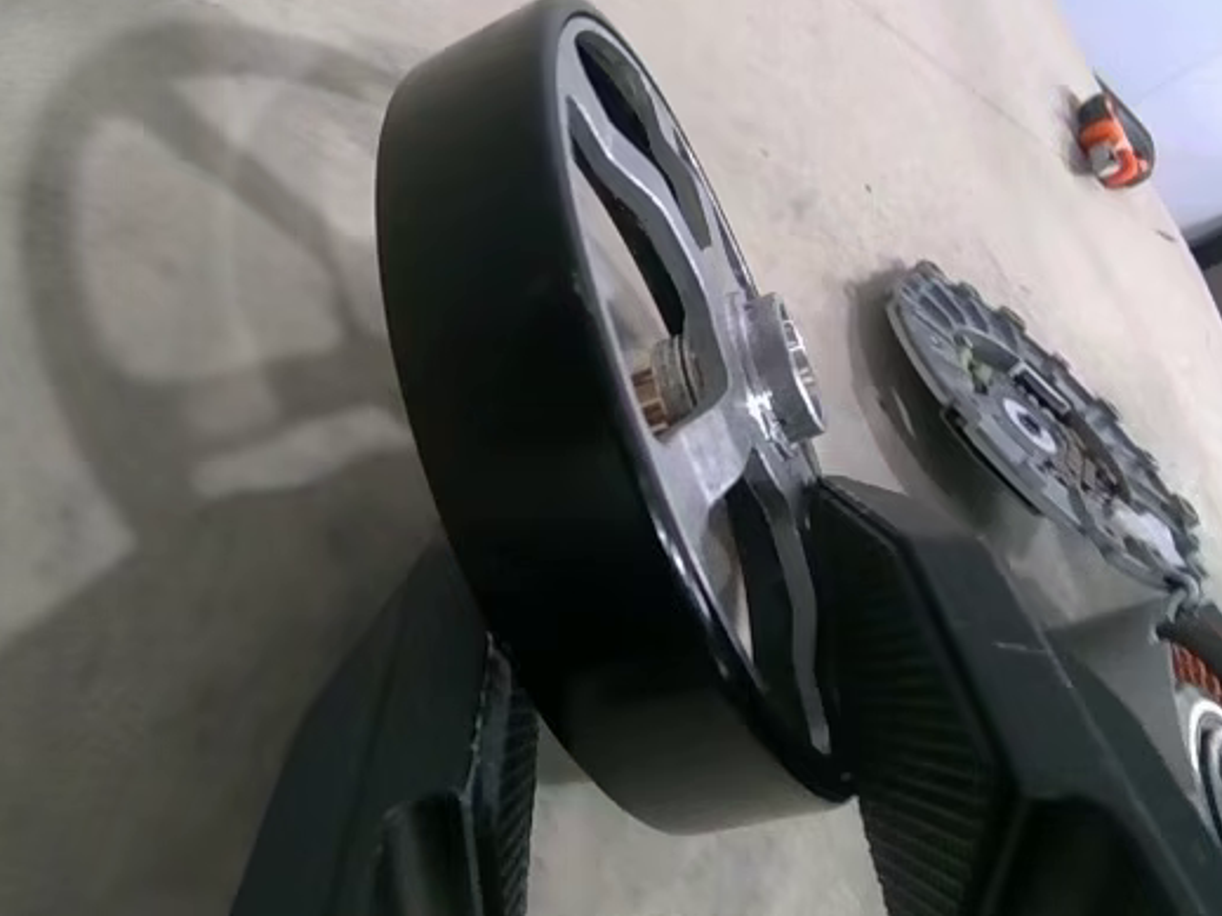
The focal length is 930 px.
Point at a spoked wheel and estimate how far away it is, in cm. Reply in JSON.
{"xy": [613, 406], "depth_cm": 6.4}
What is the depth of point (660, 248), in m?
0.111
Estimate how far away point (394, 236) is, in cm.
7.1
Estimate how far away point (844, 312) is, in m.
0.218
